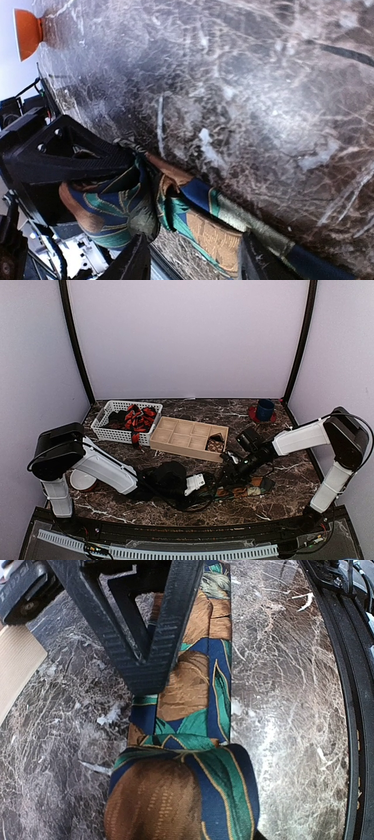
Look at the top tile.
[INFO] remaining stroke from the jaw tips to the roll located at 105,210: 19 millimeters
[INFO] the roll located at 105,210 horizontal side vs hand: Left
